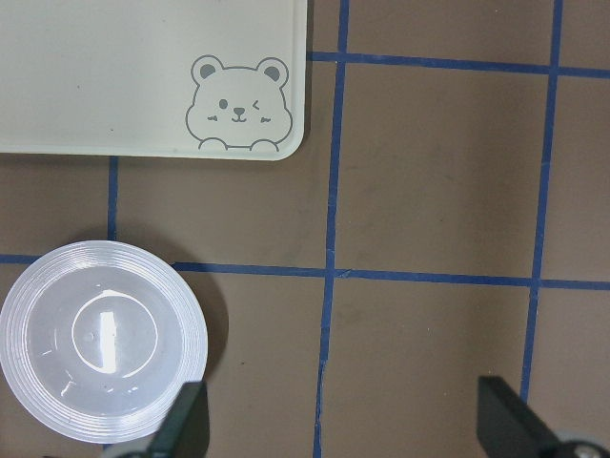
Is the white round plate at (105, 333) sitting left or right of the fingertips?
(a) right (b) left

b

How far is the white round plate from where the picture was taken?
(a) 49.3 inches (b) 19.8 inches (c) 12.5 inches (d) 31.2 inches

b

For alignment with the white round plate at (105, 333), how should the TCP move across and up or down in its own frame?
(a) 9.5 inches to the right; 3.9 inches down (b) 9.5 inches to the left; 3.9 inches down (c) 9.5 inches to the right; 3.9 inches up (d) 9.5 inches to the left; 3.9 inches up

b

